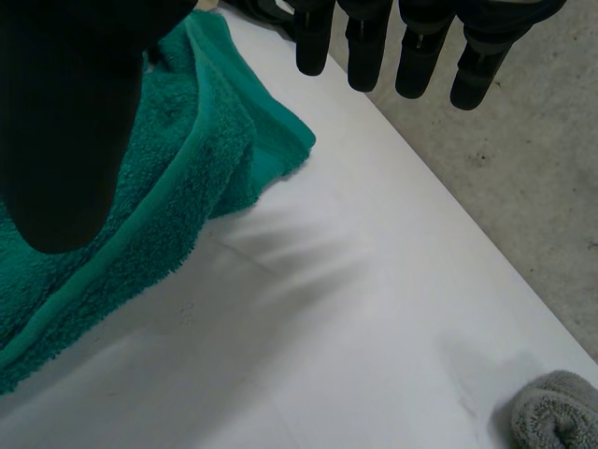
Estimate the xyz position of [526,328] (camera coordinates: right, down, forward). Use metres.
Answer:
(0.291, 0.135, 0.459)

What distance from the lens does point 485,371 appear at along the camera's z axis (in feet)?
1.10

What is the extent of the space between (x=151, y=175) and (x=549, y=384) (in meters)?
0.38

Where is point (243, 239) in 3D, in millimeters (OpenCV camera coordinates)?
(-37, 13, 258)

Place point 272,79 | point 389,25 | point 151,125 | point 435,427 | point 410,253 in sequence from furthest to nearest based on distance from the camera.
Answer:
point 389,25 → point 272,79 → point 410,253 → point 435,427 → point 151,125

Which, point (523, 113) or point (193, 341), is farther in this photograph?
point (523, 113)

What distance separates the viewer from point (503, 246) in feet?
1.99

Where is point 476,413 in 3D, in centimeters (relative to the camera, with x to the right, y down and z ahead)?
(14.2, 15.2, 28.8)

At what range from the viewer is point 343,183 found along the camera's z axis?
403 millimetres

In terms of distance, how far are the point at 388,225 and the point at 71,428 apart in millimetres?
333

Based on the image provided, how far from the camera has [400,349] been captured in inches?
11.16

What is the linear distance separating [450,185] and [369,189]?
0.920 ft

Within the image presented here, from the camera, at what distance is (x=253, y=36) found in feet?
1.74

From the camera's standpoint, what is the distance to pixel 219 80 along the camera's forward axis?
0.728 feet

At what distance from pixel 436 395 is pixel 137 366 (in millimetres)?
218

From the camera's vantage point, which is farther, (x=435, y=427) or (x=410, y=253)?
(x=410, y=253)

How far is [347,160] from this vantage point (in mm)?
448

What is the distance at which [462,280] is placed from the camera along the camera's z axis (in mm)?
433

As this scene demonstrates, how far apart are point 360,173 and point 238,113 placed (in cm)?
24.9

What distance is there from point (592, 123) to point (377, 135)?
299 millimetres

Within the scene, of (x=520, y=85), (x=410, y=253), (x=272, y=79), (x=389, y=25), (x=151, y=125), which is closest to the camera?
(x=151, y=125)

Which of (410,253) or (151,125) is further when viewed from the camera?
(410,253)

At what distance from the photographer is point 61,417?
13.9 cm
